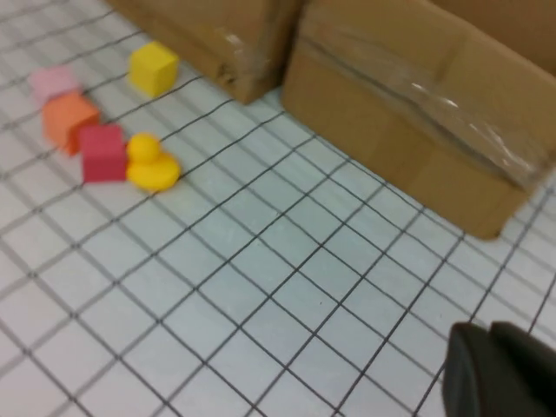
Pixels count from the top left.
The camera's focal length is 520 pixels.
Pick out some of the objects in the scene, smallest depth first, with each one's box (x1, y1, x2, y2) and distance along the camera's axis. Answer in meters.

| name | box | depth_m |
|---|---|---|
| brown cardboard box | [282, 0, 556, 238] | 0.447 |
| pink cube | [79, 124, 128, 182] | 0.450 |
| orange block | [42, 92, 100, 156] | 0.460 |
| yellow rubber duck | [126, 133, 181, 192] | 0.466 |
| pink cube | [29, 66, 82, 106] | 0.479 |
| yellow cube | [129, 42, 179, 97] | 0.531 |
| brown cardboard box | [106, 0, 304, 103] | 0.542 |

